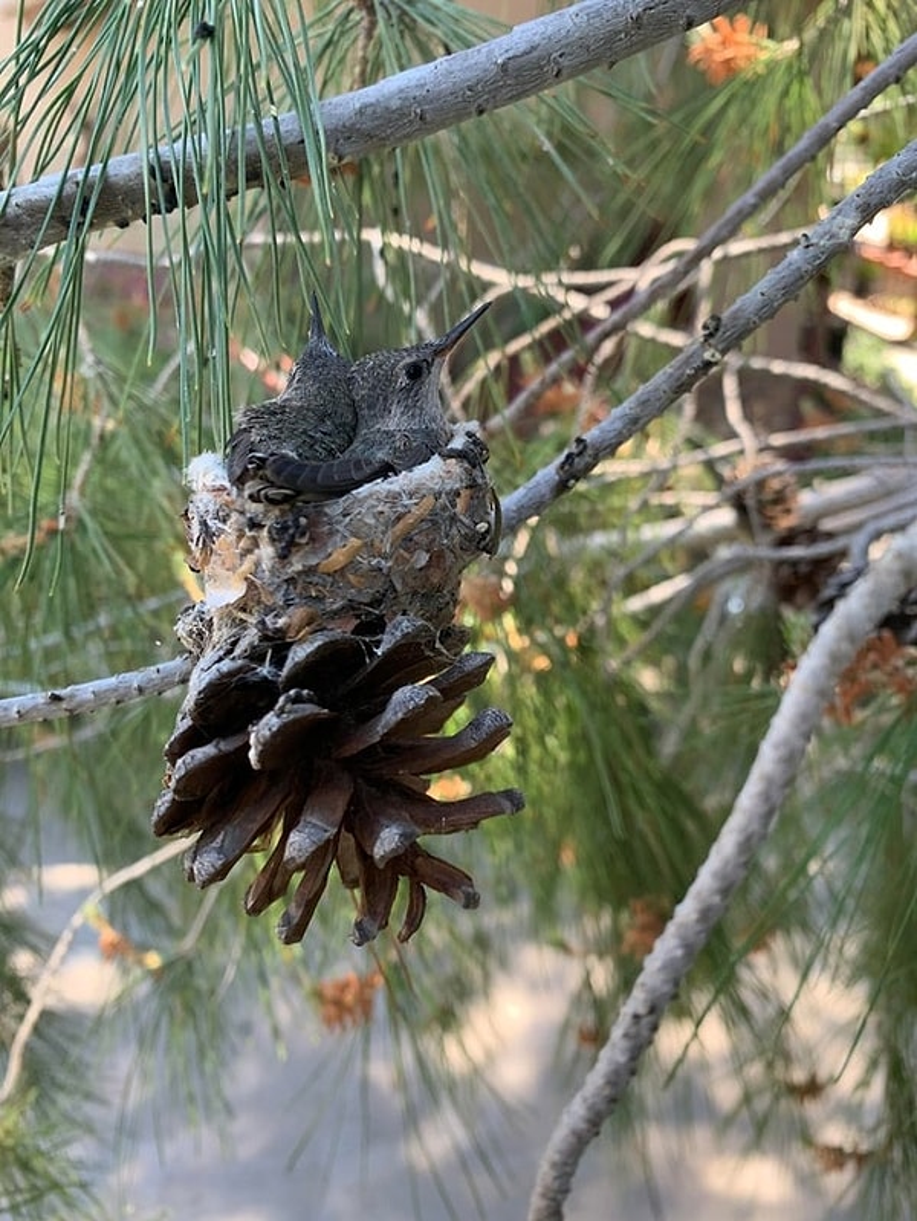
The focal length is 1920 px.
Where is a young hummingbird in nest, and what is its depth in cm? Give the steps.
Position in the image: (381, 421)
Endpoints: (300, 497), (488, 306)
Apparent span = sqrt((488 - 300)^2 + (497 - 306)^2) = 268 px
Real span: about 4.2 cm
Depth = focal length * real span / apparent span = 1920 * 4.2 / 268 = 30.1 cm
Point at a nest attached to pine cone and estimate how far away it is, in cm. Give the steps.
Position in the image: (332, 691)
Endpoints: (300, 939), (359, 489)
Apparent span = sqrt((359 - 300)^2 + (939 - 489)^2) = 454 px
Real span: about 6.1 cm
Depth = focal length * real span / apparent span = 1920 * 6.1 / 454 = 25.8 cm
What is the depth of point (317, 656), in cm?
25.0
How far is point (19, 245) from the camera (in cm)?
27.4
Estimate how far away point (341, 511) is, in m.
0.269
